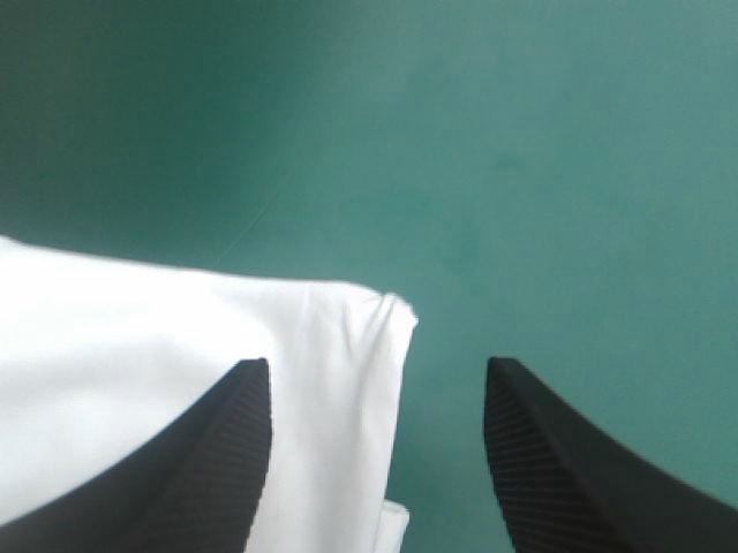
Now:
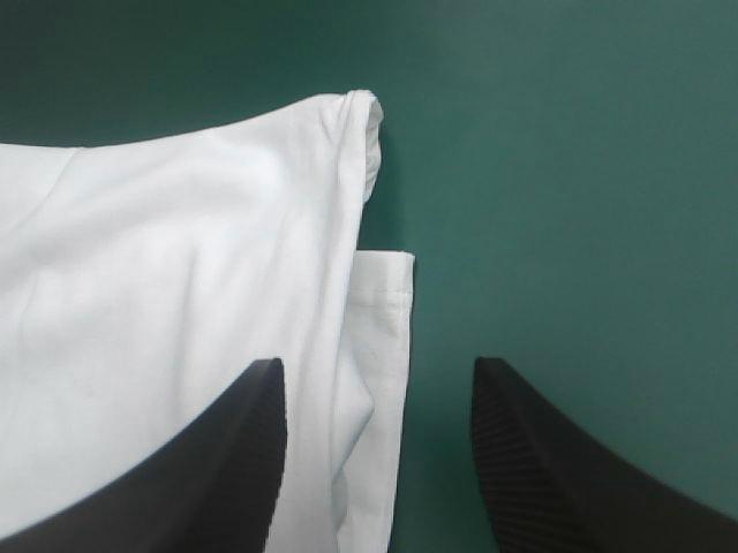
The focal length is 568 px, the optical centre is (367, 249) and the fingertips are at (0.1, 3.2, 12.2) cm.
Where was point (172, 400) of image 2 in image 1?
out of view
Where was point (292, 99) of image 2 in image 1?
[305, 274]
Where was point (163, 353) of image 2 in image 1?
out of view
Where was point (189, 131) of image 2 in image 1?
[171, 265]
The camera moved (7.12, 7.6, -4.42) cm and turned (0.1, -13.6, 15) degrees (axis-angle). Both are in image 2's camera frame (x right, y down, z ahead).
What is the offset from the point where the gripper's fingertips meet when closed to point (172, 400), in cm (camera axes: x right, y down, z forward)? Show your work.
Same point in image 1: out of view, so can't triangulate
Depth ~ 24.6 cm
Right of the camera = (x - centre x) * depth / focal length = (172 - 367) * 24.6 / 568 = -8.4 cm
Down from the camera = (y - centre y) * depth / focal length = (400 - 249) * 24.6 / 568 = 6.5 cm
From the fingertips = (right, down, depth) - fingertips = (-8.4, 6.5, 24.6) - (0.1, 3.2, 12.2) = (-8.5, 3.3, 12.4) cm
Between the fingers? no
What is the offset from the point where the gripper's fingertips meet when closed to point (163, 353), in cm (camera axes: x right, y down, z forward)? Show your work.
Same point in image 1: out of view, so can't triangulate
Depth ~ 25.4 cm
Right of the camera = (x - centre x) * depth / focal length = (163 - 367) * 25.4 / 568 = -9.1 cm
Down from the camera = (y - centre y) * depth / focal length = (353 - 249) * 25.4 / 568 = 4.7 cm
From the fingertips = (right, down, depth) - fingertips = (-9.1, 4.7, 25.4) - (0.1, 3.2, 12.2) = (-9.2, 1.5, 13.2) cm
Between the fingers? no
